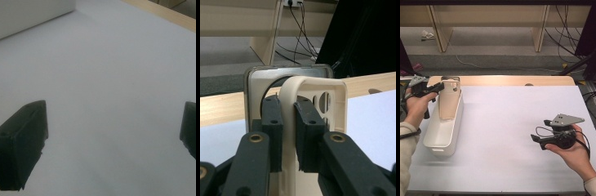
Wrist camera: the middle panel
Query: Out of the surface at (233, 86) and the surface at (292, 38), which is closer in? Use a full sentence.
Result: Comparing the surface at (233, 86) and the surface at (292, 38), the smaller distance from the camera belongs to the surface at (233, 86).
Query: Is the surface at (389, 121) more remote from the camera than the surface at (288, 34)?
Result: Nope.
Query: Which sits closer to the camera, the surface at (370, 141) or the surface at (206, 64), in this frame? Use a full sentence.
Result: Of the two, the surface at (370, 141) and the surface at (206, 64), the one nearest the camera is the surface at (370, 141).
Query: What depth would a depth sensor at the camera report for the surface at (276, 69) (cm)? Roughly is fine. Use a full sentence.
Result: From the lens, the surface at (276, 69) is about 13cm away.
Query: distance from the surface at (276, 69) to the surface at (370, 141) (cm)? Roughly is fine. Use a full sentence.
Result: Between the surface at (276, 69) and the surface at (370, 141), the distance is 25cm.
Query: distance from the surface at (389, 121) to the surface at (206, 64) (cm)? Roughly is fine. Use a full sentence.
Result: Measured point to point, the surface at (389, 121) and the surface at (206, 64) are 165cm apart.
